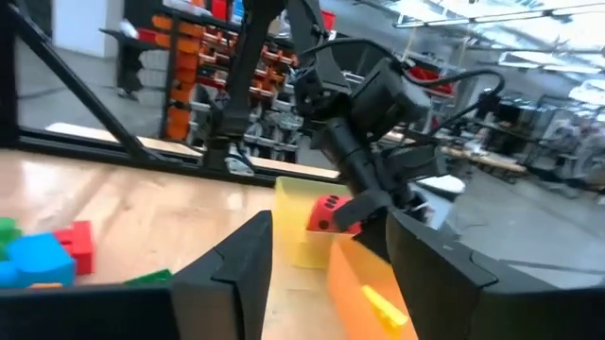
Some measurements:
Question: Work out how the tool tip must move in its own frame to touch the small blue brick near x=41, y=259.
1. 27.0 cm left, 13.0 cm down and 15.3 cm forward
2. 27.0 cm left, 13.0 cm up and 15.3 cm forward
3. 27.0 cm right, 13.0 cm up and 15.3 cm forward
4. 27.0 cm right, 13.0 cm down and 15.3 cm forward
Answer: 1

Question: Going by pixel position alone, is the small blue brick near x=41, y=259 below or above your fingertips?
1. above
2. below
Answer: 2

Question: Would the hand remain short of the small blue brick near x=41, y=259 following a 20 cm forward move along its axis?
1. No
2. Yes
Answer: 1

